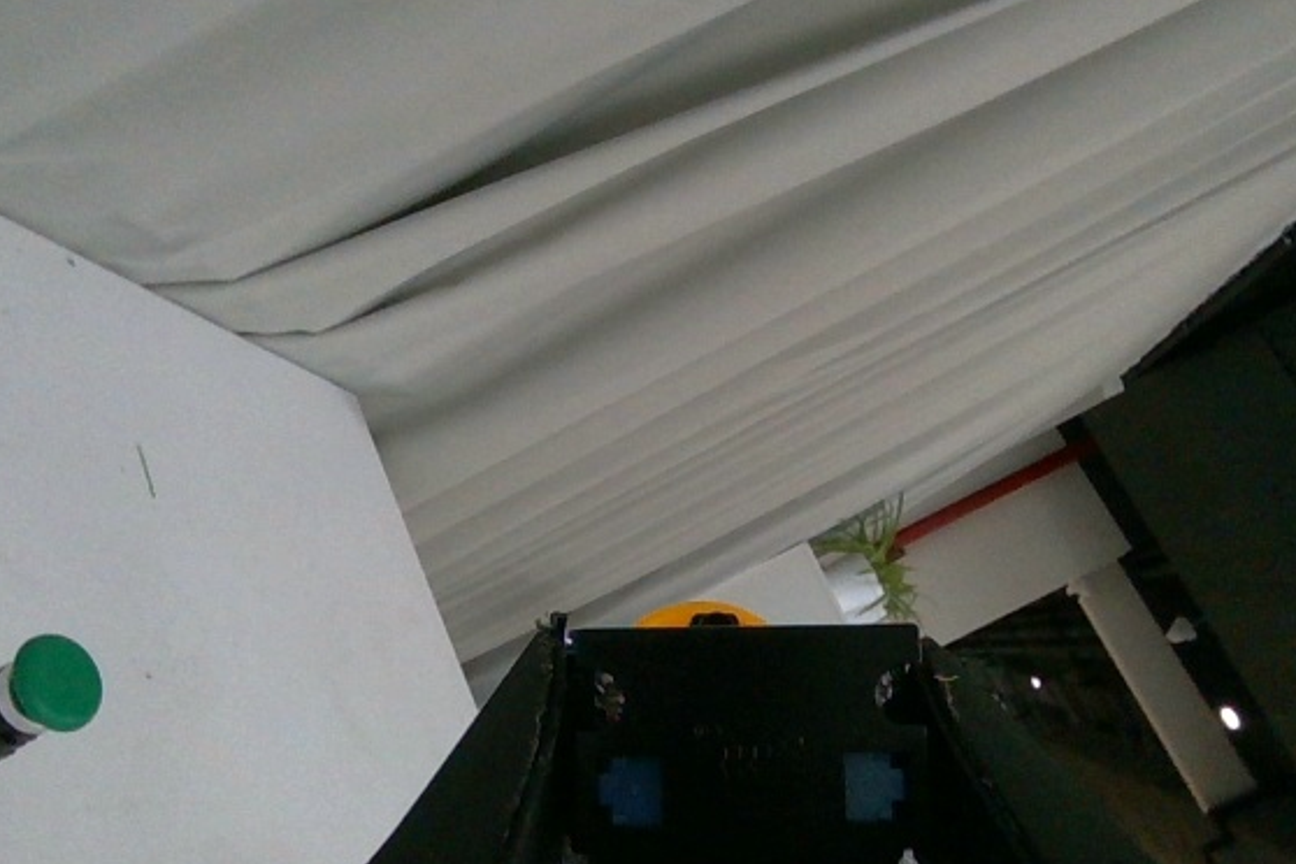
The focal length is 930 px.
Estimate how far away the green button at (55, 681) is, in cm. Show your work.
Real span ≈ 3.5 cm
Edges: (55, 635), (55, 730)
Span in pixels = 730 − 635 = 95 px
Distance from the camera = focal length × real span ÷ span in pixels = 930 × 3.5 ÷ 95 = 34.3 cm
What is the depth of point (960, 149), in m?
0.91
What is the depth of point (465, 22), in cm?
54.2
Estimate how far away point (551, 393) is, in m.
1.00
